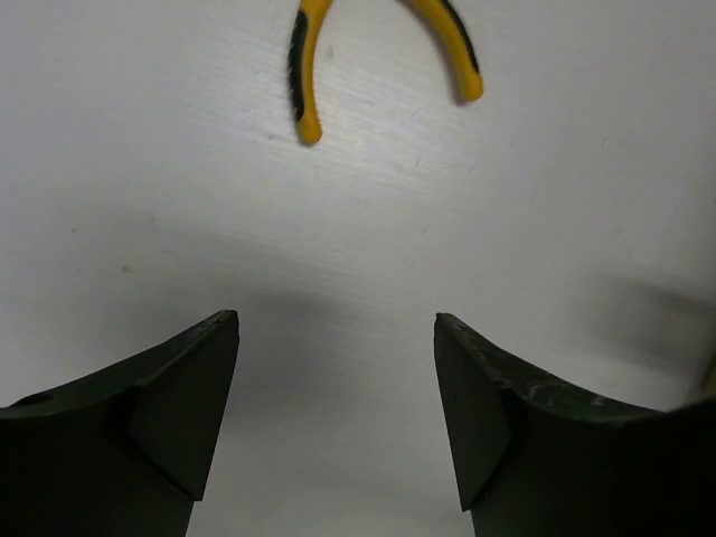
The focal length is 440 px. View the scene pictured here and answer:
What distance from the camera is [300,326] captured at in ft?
0.81

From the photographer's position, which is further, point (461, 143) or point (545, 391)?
point (461, 143)

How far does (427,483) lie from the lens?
280mm

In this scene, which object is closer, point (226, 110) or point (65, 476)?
point (65, 476)

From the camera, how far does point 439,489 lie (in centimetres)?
28.2

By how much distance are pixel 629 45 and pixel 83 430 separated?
0.31 metres

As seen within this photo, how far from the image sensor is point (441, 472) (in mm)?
280

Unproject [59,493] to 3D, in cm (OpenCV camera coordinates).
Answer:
(-4.2, 3.2, 6.3)

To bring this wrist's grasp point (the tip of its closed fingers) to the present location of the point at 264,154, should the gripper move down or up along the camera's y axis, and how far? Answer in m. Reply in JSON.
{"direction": "up", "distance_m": 0.078}

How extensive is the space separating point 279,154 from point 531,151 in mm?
142

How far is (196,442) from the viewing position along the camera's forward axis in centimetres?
11.1

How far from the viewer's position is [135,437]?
0.08 m

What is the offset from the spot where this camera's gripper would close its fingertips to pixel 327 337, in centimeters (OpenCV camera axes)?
(-0.7, 2.0, 10.2)

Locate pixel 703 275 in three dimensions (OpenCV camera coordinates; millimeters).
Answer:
(230, 2, 282)

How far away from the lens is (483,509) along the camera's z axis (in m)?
0.09

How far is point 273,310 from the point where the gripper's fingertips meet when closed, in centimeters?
10.2

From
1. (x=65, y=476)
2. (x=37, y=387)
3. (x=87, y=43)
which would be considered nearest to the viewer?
(x=65, y=476)

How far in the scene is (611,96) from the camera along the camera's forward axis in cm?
25.0

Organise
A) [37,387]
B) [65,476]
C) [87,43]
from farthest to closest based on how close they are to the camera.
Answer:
1. [37,387]
2. [87,43]
3. [65,476]

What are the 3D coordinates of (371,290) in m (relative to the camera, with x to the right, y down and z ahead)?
(0.013, 0.010, 0.250)

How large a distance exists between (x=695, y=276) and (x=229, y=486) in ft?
1.05

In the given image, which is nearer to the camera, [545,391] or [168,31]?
[545,391]

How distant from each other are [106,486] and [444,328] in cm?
9.2

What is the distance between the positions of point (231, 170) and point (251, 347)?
9.7 cm

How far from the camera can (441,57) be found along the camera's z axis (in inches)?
9.13

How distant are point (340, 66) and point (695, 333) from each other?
28.5cm

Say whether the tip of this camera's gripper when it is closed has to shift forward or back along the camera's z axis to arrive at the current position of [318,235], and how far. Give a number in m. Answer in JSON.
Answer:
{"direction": "forward", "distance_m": 0.091}
